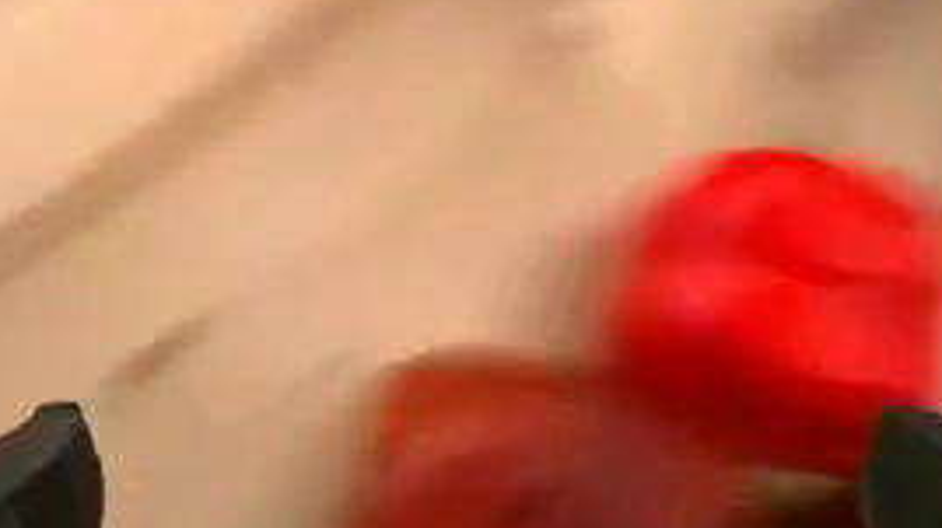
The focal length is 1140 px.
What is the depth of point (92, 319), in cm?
27.3
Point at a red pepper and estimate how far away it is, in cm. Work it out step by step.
Position in the image: (793, 264)
Endpoints: (631, 266), (941, 354)
Size in pixels = √((941 - 631)² + (354 - 266)²) = 322 px
Real size ≈ 7.2 cm
Distance from the camera = focal length × real size / size in pixels = 1140 × 7.2 / 322 = 25.5 cm
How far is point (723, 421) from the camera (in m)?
0.260
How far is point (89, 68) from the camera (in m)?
0.285
